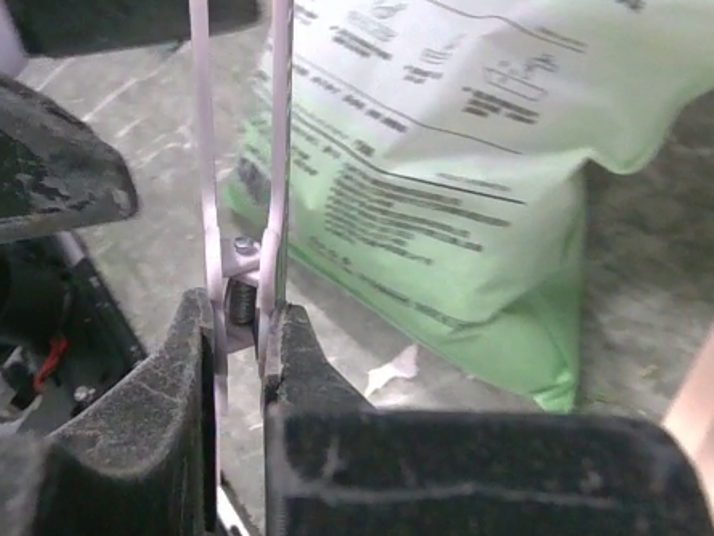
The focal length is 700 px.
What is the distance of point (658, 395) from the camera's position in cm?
33.5

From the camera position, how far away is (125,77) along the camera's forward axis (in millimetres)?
574

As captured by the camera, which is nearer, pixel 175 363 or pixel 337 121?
pixel 175 363

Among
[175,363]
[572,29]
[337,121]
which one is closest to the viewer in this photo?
[175,363]

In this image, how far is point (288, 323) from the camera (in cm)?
12.7

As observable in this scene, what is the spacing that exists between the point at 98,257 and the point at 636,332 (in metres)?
0.384

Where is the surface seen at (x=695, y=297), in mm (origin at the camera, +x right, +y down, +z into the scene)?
(154, 13, 338)

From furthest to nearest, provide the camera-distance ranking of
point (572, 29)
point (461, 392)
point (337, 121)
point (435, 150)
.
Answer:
point (461, 392) > point (337, 121) > point (435, 150) > point (572, 29)

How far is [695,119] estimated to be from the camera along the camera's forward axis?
14.11 inches

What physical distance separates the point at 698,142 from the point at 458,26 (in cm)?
14.4

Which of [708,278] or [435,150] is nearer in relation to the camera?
[435,150]

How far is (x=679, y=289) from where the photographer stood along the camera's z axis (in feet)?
1.123

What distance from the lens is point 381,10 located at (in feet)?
1.039

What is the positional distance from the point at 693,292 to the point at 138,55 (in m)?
0.458

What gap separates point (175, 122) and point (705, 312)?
1.254ft

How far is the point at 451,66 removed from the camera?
281 mm

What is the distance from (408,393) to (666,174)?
17.3 cm

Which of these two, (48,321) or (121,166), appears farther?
(48,321)

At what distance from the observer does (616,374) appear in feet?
1.130

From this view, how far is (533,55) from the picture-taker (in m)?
0.272

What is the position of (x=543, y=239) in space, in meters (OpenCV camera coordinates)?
(0.076, -0.012, 0.299)

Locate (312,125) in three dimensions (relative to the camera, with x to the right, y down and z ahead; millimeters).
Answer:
(-22, -67, 325)

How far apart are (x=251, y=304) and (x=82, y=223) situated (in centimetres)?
3.6
